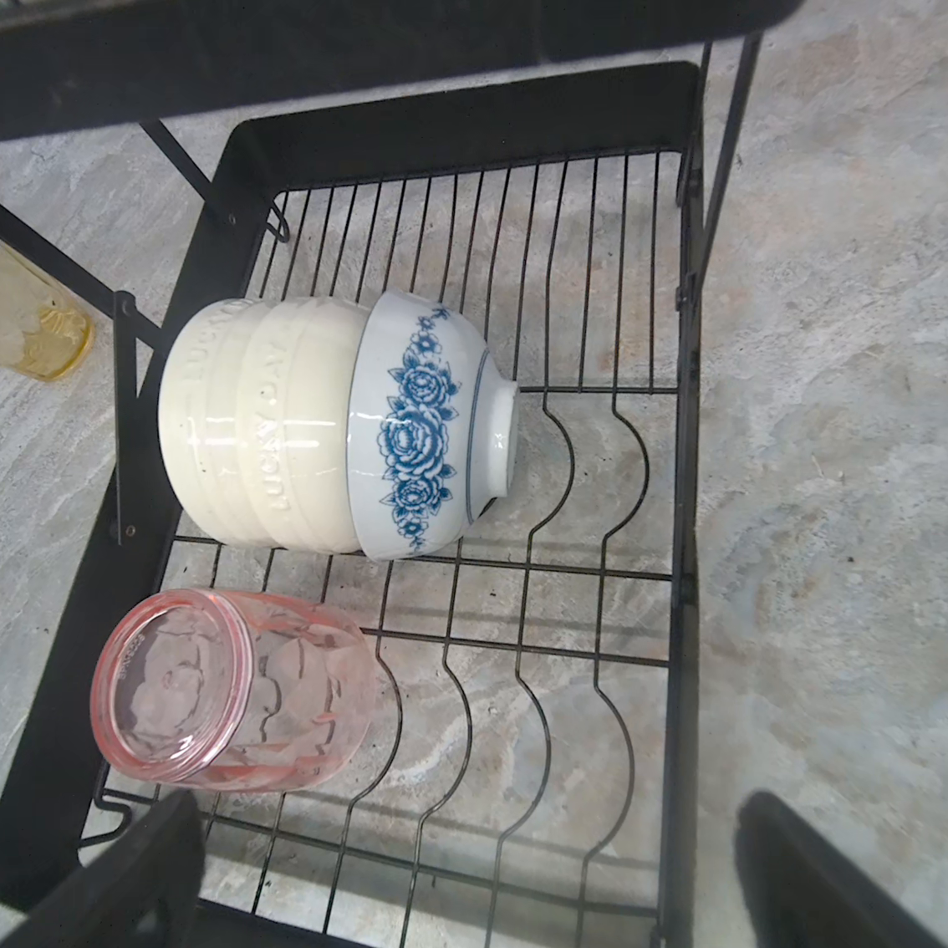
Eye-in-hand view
**Question:** Shifting the gripper to the camera's left: is that moving closer to the pink tumbler?
**Answer:** Yes

**Question:** Which half of the frame is the better place to drop a tool that must not touch the pink tumbler, left or right?
**Answer:** Right

